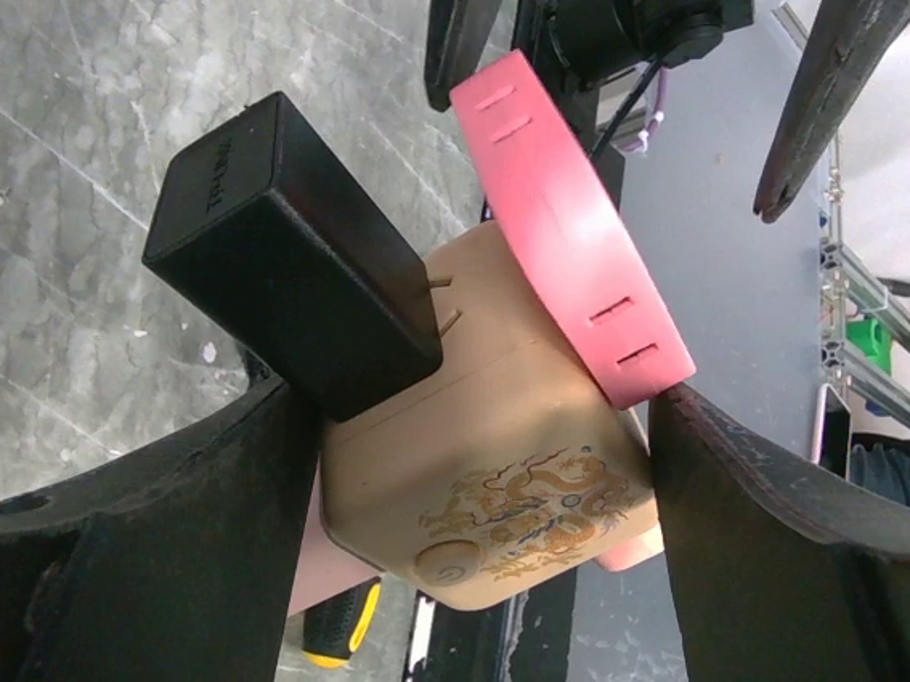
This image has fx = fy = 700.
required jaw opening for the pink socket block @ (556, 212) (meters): 0.017
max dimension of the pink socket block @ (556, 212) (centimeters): 6.7
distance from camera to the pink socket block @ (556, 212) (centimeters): 10.8
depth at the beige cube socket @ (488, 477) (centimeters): 12.4
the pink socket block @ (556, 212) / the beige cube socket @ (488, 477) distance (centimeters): 5.0
